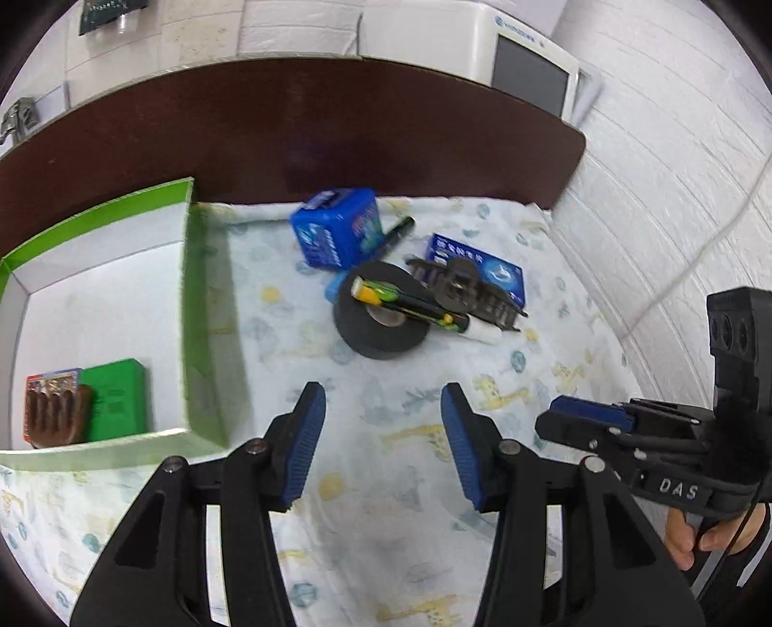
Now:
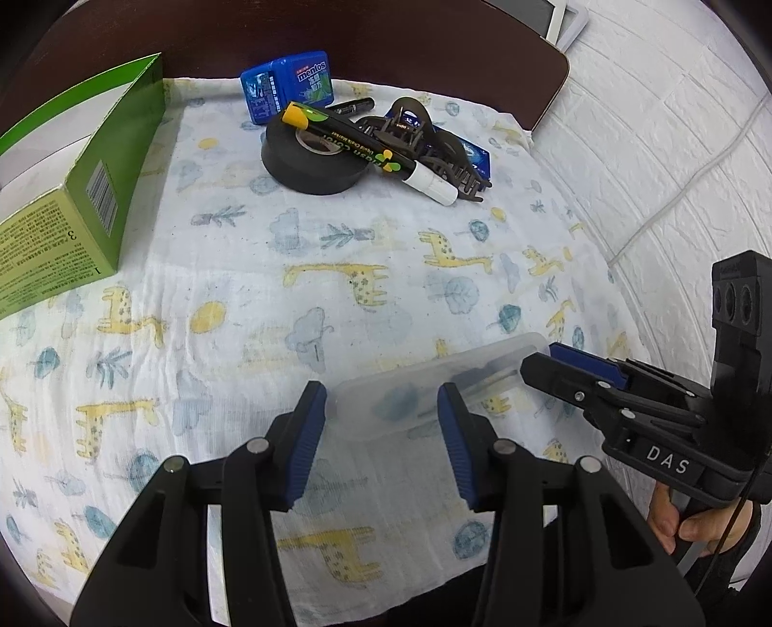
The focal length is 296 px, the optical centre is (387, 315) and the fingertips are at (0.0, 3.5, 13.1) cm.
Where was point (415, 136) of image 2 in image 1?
[469, 294]
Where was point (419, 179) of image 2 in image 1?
[472, 331]
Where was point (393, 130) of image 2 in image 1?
[450, 290]
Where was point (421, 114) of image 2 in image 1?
[472, 272]
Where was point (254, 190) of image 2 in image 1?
[335, 360]
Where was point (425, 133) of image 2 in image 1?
[476, 288]
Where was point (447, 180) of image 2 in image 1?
[493, 323]
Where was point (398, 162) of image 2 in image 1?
[456, 324]
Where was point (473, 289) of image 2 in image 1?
[515, 422]
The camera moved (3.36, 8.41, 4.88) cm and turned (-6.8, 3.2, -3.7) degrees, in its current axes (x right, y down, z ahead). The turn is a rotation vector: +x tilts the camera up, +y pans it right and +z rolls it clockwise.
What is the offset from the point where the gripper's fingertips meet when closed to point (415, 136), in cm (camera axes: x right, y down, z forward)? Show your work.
In image 1: (469, 294)
Lens distortion: too large to triangulate
Estimated depth ≈ 17.6 cm
Right of the camera ≈ 2.0 cm
Down from the camera ≈ -12.3 cm
Offset = (right, down, depth) − fingertips = (2.0, -12.3, 17.6) − (0.0, 3.5, 13.1) = (2.0, -15.8, 4.5) cm
Would the fingertips close on that exact spot? no
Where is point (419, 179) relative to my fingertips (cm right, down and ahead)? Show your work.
In image 1: (472, 331)
Lens distortion: too large to triangulate
Estimated depth ≈ 18.8 cm
Right of the camera ≈ 2.2 cm
Down from the camera ≈ -9.3 cm
Offset = (right, down, depth) − fingertips = (2.2, -9.3, 18.8) − (0.0, 3.5, 13.1) = (2.2, -12.8, 5.7) cm
Would the fingertips close on that exact spot? no
